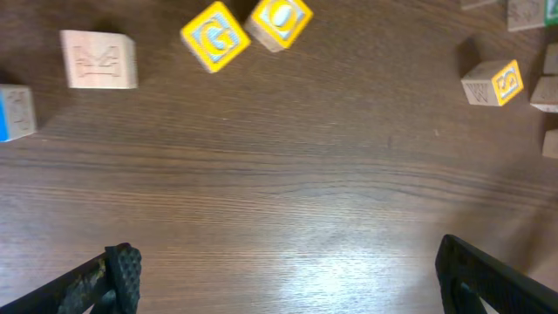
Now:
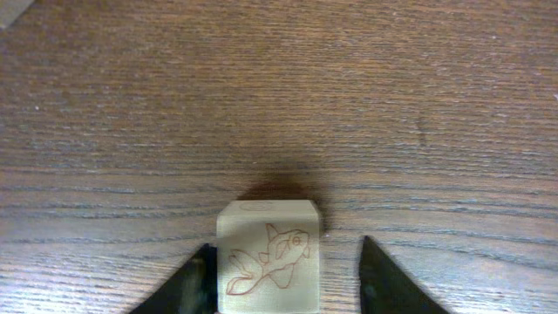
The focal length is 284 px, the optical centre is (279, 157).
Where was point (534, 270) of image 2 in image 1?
[414, 196]
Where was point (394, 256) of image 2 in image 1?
[370, 191]
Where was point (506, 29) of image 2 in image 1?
[427, 101]
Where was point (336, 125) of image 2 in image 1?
[359, 136]
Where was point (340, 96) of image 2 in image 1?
[363, 124]
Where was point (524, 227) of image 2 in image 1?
[415, 180]
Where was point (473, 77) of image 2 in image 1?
[412, 120]
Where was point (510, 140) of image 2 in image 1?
[418, 147]
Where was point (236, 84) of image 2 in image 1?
[322, 114]
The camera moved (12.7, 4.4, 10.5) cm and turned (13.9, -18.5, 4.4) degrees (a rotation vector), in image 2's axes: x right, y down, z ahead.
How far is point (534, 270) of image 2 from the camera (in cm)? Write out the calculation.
Same point in image 1: (414, 196)
Lens distortion: small
Without the rotation = (414, 196) rotated by (-13.9, 18.5, -4.4) degrees = (577, 273)
Parallax in x = 577 - 534 = 43 px
Pixels from centre = 577 - 279 = 298 px
Depth = (focal length · move right - pixels from centre · move ahead) / parallax = (284 · 12.7 - 298 · 10.5) / 43 = (3606.8 - 3129) / 43 = 477.8 / 43 = 11.1 cm
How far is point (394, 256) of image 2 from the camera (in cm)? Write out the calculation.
Same point in image 1: (370, 191)
Lens distortion: small
Without the rotation = (370, 191) rotated by (-13.9, 18.5, -4.4) degrees = (505, 266)
Parallax in x = 505 - 394 = 111 px
Pixels from centre = 505 - 279 = 226 px
Depth = (focal length · move right - pixels from centre · move ahead) / parallax = (284 · 12.7 - 226 · 10.5) / 111 = (3606.8 - 2373) / 111 = 1233.8 / 111 = 11.1 cm
